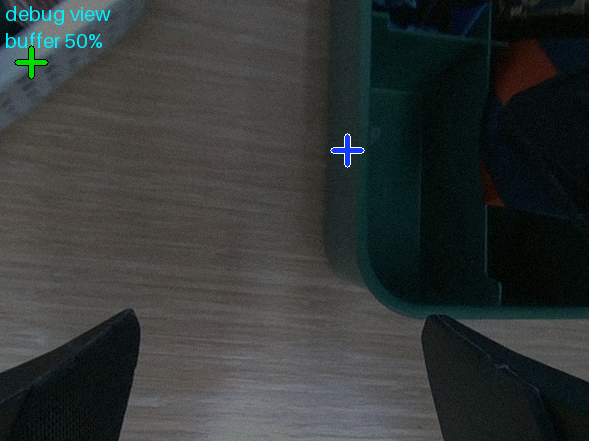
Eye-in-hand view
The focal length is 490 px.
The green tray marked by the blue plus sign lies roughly 9.4 centimetres from the fingertips.
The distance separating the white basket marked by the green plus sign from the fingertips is 11.7 centimetres.
